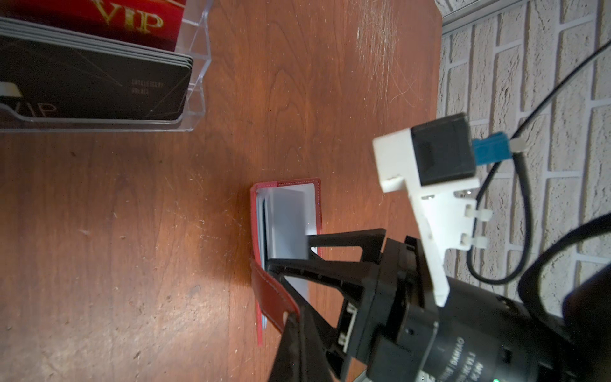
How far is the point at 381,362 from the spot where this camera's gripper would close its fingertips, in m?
0.048

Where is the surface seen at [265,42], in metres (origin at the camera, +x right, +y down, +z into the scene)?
(-0.033, -0.142, 0.209)

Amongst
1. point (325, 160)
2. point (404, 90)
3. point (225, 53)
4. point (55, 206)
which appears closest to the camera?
point (55, 206)

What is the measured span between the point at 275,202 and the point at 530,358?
0.194 meters

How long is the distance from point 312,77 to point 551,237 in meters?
0.559

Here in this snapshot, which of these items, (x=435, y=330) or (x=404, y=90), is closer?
(x=435, y=330)

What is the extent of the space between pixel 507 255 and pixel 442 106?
1.212ft

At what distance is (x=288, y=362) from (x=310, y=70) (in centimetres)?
26.3

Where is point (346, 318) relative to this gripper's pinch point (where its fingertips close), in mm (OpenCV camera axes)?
(28, 15, 33)

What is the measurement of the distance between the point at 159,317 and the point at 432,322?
18.2cm

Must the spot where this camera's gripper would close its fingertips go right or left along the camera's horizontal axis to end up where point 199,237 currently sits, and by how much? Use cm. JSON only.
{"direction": "left", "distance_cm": 8.3}

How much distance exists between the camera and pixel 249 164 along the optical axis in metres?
0.205

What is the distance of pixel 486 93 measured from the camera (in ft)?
1.655

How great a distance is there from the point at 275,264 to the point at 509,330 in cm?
13.5

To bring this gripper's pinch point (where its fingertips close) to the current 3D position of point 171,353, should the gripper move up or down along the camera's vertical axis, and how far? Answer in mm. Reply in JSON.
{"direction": "down", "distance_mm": 64}

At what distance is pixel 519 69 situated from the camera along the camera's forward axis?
0.464m

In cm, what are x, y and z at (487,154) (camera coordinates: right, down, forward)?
(9.6, -2.1, 10.9)

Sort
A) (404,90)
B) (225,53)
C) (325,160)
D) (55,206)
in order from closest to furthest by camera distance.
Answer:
1. (55,206)
2. (225,53)
3. (325,160)
4. (404,90)

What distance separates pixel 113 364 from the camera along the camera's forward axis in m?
0.147

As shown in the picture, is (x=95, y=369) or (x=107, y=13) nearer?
(x=107, y=13)

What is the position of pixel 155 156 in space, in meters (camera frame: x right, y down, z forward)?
(-0.105, -0.029, 0.155)

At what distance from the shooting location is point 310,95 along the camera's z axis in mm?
253

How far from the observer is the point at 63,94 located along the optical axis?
0.346ft

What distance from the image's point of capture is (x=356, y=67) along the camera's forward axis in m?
0.309

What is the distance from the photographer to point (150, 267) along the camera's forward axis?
6.19 inches

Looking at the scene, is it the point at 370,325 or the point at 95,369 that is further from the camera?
the point at 95,369

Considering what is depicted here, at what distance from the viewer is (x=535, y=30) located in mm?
447
